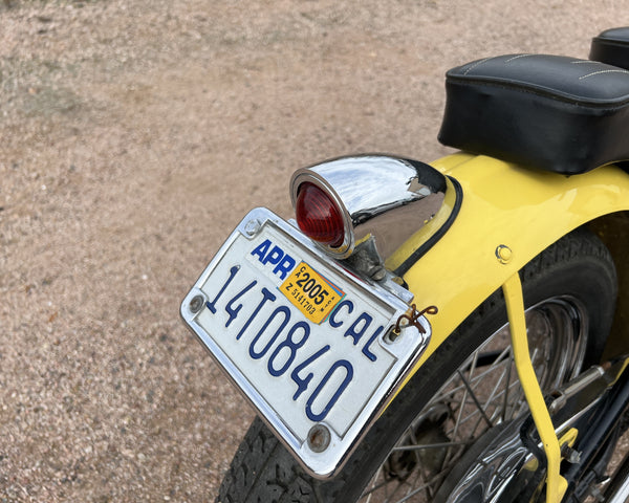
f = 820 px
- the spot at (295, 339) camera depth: 62.4 centimetres
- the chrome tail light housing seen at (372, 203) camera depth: 59.9 centimetres
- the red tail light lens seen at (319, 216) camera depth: 60.5 centimetres
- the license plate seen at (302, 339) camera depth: 62.1 centimetres
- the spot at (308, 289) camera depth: 63.1 centimetres
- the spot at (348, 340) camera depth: 60.4 centimetres
